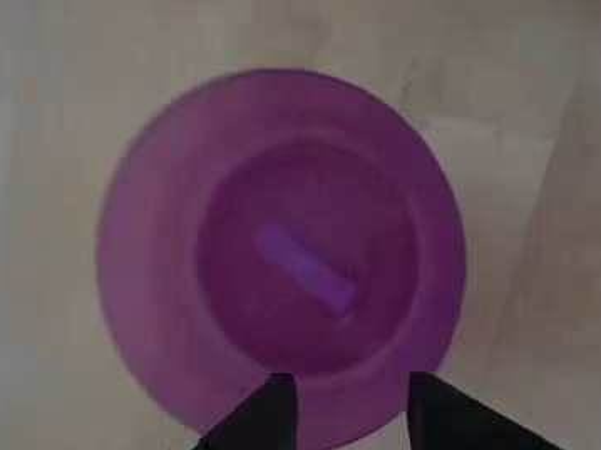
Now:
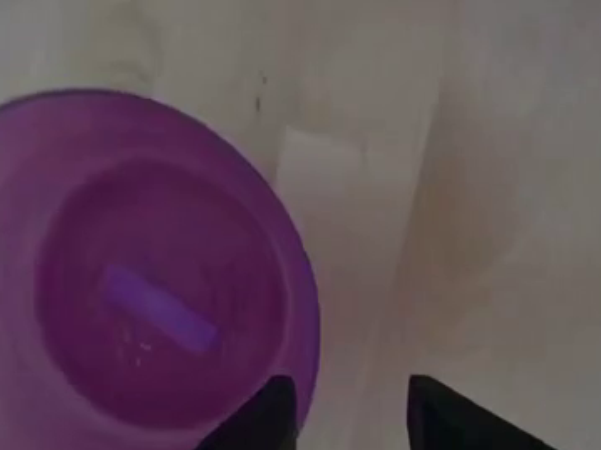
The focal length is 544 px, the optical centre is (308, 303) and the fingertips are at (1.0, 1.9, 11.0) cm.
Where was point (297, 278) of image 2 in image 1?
[435, 246]
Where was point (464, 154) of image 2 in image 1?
[595, 142]
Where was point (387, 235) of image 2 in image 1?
[516, 211]
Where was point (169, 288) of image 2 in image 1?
[315, 252]
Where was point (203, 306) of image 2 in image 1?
[343, 269]
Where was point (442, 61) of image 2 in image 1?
[580, 57]
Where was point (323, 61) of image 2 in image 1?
[469, 53]
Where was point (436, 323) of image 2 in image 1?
[558, 294]
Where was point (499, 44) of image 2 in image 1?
out of view
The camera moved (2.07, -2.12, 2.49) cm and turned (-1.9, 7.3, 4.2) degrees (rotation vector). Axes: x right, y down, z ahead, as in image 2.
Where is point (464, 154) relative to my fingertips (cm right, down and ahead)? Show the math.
Same point in image 1: (595, 142)
Lens distortion: small
Corrected for the turn = (595, 142) rotated by (1.9, -7.3, -4.2) degrees = (502, 114)
Shift in y = 114 - 154 = -40 px
Pixels from centre = 114 - 303 = -189 px
Depth = (focal length * move down - pixels from centre * move ahead) / shift = (544 * (-2.12) - (-189) * 2.49) / (-40) = (-1153.28 - (-470.61)) / (-40) = -682.67 / (-40) = 17.1 cm
Right of the camera = (x - centre x) * depth / focal length = (464 - 308) * 17.1 / 544 = 4.9 cm
Down from the camera = (y - centre y) * depth / focal length = (154 - 303) * 17.1 / 544 = -4.7 cm
From the fingertips = (right, down, depth) - fingertips = (4.9, -4.7, 17.1) - (1.0, 1.9, 11.0) = (3.9, -6.6, 6.1) cm
If I closed now, would that point be between the fingertips? no
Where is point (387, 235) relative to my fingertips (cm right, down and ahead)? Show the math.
Same point in image 1: (516, 211)
Lens distortion: small
Corrected for the turn = (516, 211) rotated by (1.9, -7.3, -4.2) degrees = (433, 184)
Shift in y = 184 - 235 = -51 px
Pixels from centre = 184 - 303 = -119 px
Depth = (focal length * move down - pixels from centre * move ahead) / shift = (544 * (-2.12) - (-119) * 2.49) / (-51) = (-1153.28 - (-296.31)) / (-51) = -856.97 / (-51) = 16.8 cm
Right of the camera = (x - centre x) * depth / focal length = (387 - 308) * 16.8 / 544 = 2.4 cm
Down from the camera = (y - centre y) * depth / focal length = (235 - 303) * 16.8 / 544 = -2.1 cm
From the fingertips = (right, down, depth) - fingertips = (2.4, -2.1, 16.8) - (1.0, 1.9, 11.0) = (1.4, -4.0, 5.8) cm
If I closed now, would that point be between the fingertips? no
